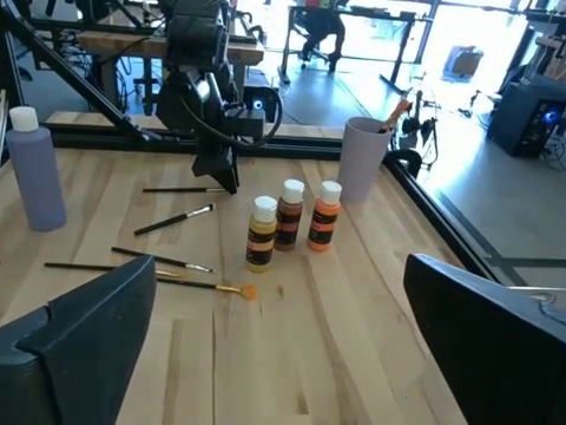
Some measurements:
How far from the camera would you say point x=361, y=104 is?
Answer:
366.5 centimetres from the camera.
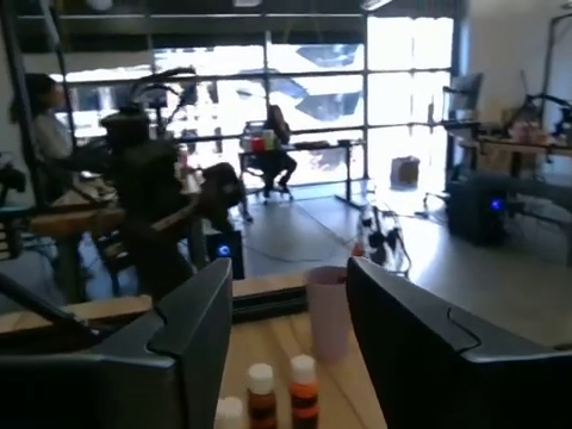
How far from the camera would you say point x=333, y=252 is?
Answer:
329.7 centimetres from the camera.
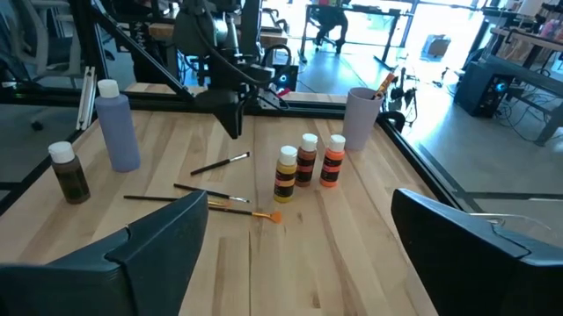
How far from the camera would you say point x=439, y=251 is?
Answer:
8.4 centimetres from the camera.
